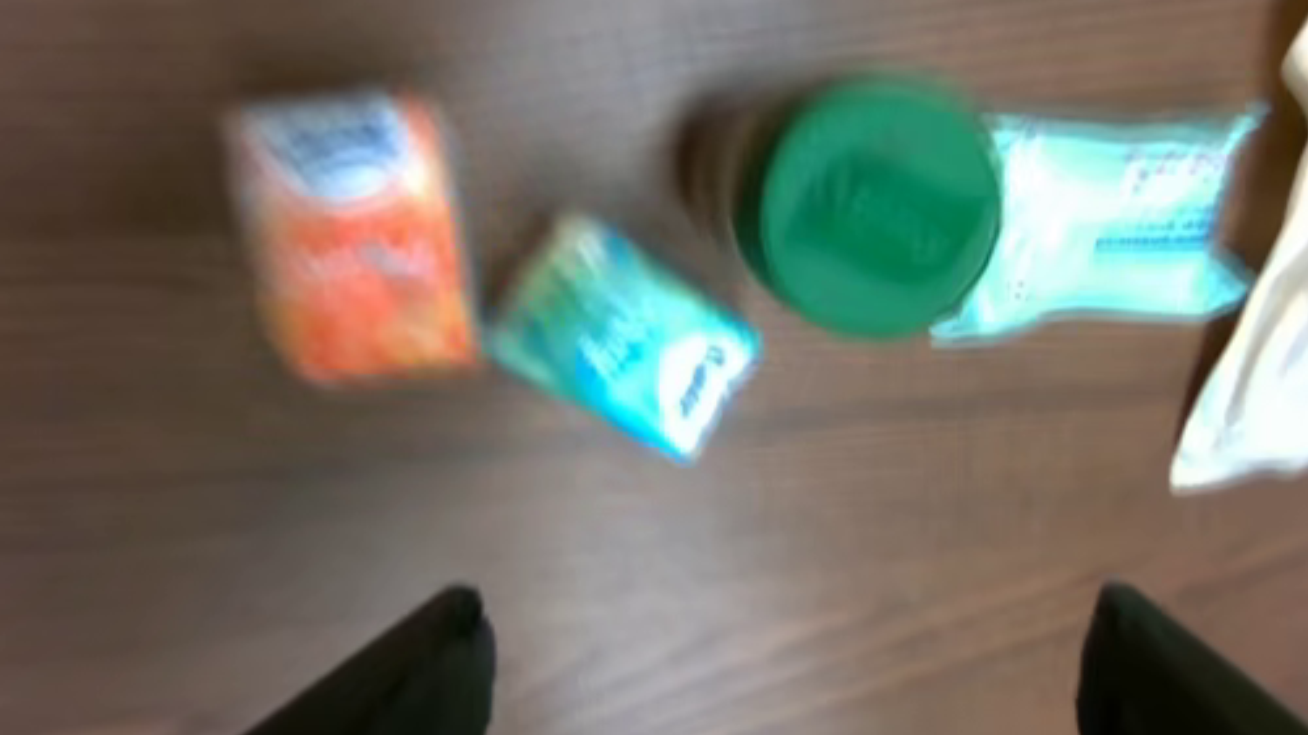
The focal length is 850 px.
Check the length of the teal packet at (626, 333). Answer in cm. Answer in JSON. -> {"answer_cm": 7.7}
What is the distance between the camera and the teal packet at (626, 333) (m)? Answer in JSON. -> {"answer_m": 0.256}
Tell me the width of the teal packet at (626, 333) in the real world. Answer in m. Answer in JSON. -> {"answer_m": 0.050}
